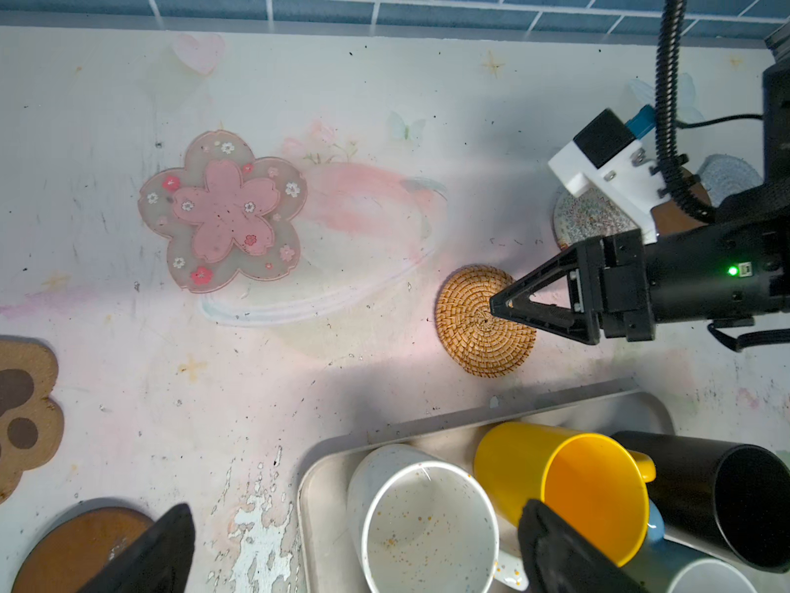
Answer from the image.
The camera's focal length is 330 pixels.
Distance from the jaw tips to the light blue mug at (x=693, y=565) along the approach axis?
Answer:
Something like 60 mm.
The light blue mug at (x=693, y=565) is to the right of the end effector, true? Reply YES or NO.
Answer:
YES
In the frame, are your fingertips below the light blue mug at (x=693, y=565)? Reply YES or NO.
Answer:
NO.
